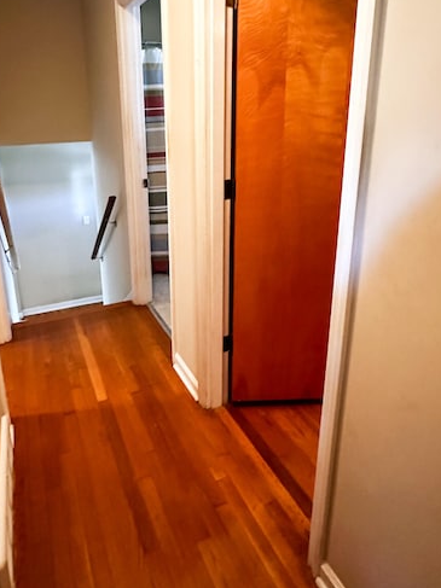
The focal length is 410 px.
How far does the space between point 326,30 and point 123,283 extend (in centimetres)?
269

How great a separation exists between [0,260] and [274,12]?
2283 millimetres

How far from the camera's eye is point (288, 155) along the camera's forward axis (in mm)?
1682

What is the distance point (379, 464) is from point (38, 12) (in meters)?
3.78

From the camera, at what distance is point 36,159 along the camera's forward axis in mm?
4629

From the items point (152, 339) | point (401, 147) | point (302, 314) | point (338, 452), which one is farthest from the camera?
point (152, 339)

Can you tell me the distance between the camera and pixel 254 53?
58.2 inches

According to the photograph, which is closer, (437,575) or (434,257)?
(434,257)

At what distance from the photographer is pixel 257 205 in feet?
5.73

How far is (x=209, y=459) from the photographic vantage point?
186 cm

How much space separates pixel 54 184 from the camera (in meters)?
4.85

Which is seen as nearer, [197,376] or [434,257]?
[434,257]

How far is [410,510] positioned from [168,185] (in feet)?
5.16

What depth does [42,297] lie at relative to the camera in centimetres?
544

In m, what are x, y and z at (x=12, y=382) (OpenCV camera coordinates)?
(-1.15, 0.46, 2.26)

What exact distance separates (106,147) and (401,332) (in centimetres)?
291

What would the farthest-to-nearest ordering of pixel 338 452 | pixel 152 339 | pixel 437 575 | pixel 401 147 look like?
1. pixel 152 339
2. pixel 338 452
3. pixel 437 575
4. pixel 401 147

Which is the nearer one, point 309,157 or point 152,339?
point 309,157

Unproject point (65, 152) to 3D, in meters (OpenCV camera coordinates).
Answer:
(-1.91, -1.76, 4.68)

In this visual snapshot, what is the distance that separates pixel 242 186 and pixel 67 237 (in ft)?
13.6

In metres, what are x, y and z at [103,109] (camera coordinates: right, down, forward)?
(-0.95, -1.50, 3.04)

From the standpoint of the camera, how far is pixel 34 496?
1.66 m

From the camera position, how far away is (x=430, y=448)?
0.96 metres
